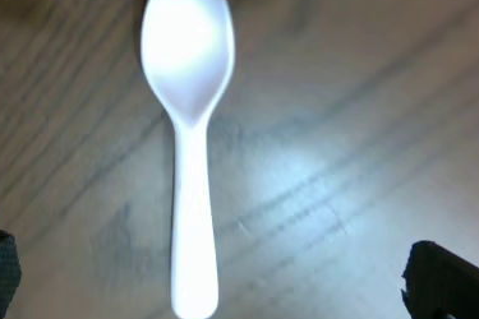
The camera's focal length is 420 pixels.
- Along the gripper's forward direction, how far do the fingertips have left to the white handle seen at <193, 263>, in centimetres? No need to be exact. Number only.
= 7
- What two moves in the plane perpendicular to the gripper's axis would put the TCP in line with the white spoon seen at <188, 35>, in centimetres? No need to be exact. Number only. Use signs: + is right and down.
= (-1, -4)
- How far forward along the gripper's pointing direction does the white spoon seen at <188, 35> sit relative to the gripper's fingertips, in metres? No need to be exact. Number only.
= 0.07
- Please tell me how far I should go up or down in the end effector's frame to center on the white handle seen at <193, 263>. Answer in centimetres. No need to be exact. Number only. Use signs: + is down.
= 6
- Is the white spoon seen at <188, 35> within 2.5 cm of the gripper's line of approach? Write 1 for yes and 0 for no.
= 0
